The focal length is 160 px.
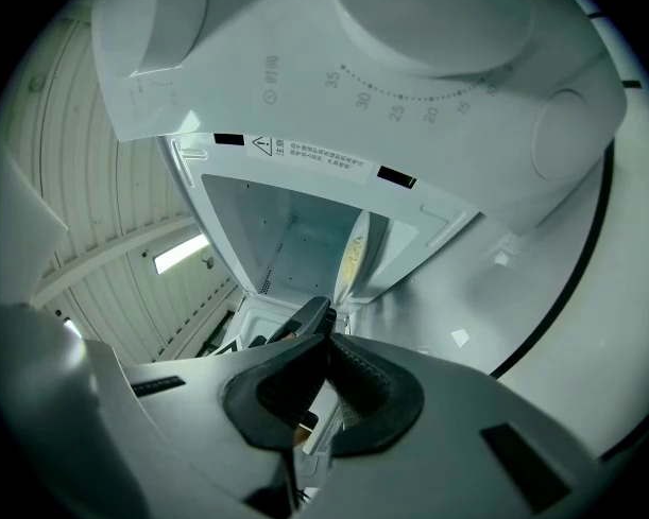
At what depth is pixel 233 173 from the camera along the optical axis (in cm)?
9.4

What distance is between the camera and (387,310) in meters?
0.205

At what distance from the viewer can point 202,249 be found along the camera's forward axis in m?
2.518

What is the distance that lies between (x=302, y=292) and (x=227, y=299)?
3833mm

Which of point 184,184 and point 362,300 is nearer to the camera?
point 184,184

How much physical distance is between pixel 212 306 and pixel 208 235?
12.436ft

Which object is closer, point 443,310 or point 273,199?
point 443,310

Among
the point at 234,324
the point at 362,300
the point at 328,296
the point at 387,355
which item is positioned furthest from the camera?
the point at 328,296

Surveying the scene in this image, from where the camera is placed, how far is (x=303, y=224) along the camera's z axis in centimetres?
46.3

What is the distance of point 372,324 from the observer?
23.7cm

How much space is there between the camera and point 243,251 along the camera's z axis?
218mm

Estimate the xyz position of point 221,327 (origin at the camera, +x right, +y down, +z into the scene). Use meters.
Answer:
(-2.294, 1.518, 3.049)

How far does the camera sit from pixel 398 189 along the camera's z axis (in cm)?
8.0

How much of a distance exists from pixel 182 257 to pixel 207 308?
1776 mm

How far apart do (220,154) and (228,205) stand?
0.247ft

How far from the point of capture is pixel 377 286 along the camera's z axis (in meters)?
0.185

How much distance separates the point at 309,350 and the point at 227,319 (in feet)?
13.370

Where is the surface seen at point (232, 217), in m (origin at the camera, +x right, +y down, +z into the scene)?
(-0.105, -0.048, 0.164)

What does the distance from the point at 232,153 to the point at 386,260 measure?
5.95 inches

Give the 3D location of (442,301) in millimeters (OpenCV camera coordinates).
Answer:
(100, 36, 115)

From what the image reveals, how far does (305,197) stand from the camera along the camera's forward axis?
1.378ft

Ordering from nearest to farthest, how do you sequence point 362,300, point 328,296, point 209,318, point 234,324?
1. point 362,300
2. point 234,324
3. point 328,296
4. point 209,318

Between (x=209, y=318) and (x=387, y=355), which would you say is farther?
(x=209, y=318)
